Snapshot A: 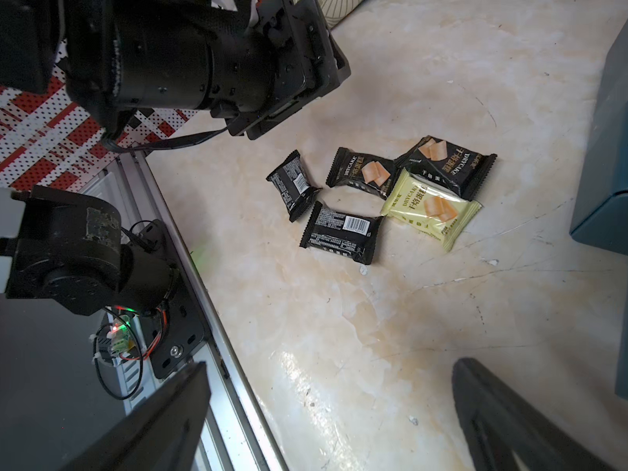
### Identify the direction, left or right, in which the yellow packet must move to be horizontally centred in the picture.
left

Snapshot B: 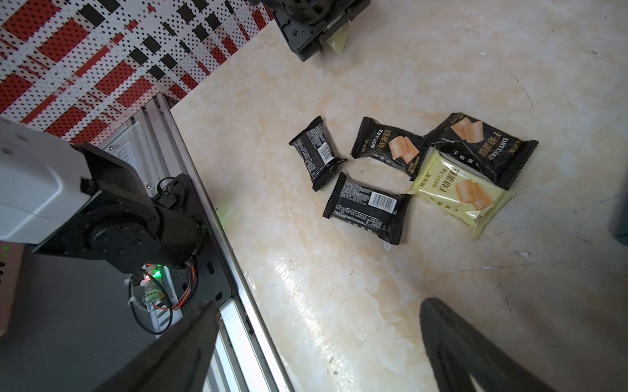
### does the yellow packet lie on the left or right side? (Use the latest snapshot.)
right

